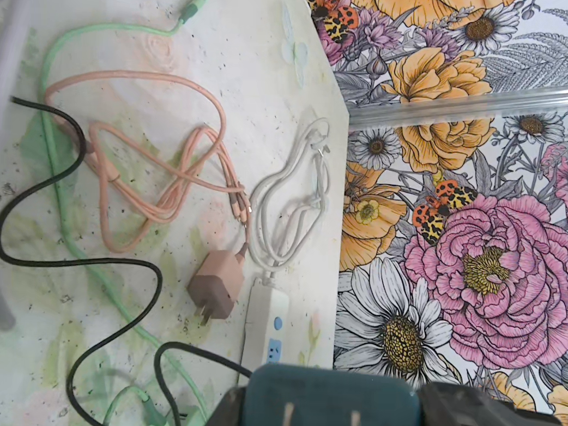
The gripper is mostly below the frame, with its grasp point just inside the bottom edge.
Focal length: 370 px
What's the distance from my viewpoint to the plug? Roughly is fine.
79mm
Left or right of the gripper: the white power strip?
left
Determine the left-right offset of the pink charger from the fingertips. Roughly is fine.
98mm to the left
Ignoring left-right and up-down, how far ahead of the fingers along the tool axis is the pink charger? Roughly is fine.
195mm
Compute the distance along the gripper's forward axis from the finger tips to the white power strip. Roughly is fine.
245mm
